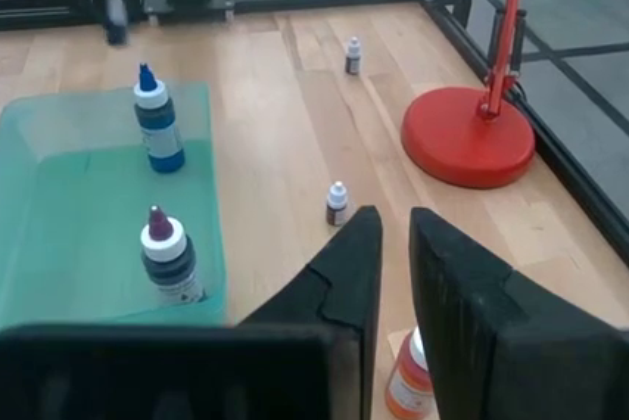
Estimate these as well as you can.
Input: Find the true width of the bigger blue bottle at (x=153, y=100).
Output: 3.3 cm
